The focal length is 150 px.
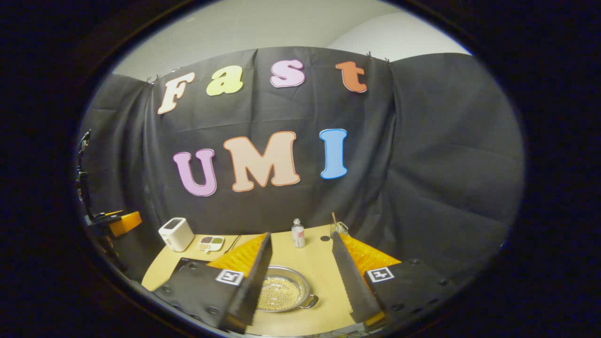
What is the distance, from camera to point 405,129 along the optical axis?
909mm

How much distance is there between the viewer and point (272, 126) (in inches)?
31.15

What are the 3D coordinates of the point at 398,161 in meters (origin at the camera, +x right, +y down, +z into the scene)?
(0.748, -0.101, 0.971)

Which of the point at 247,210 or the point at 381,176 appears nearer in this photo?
the point at 247,210

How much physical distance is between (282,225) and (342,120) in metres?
0.853

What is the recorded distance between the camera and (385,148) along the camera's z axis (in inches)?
41.08

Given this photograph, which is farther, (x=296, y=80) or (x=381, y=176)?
(x=381, y=176)

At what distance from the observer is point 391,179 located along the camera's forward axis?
100.6 cm

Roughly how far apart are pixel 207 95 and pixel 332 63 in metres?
0.963

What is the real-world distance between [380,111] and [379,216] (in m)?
0.959

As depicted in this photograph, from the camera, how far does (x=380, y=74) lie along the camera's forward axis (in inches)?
36.80

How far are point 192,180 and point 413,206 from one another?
1387mm

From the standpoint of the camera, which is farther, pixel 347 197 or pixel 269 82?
pixel 347 197

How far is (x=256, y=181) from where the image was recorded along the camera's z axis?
2.613ft

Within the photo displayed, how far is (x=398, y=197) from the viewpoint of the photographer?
910 mm

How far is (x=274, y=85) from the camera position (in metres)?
0.772

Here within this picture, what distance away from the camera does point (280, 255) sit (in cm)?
65.2

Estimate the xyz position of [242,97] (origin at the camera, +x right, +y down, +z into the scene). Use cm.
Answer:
(-34.0, -49.7, 72.8)

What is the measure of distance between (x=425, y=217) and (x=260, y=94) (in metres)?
1.314

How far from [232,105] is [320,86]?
59.3 centimetres

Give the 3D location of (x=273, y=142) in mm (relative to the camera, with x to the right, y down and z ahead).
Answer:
(-150, -191, 793)
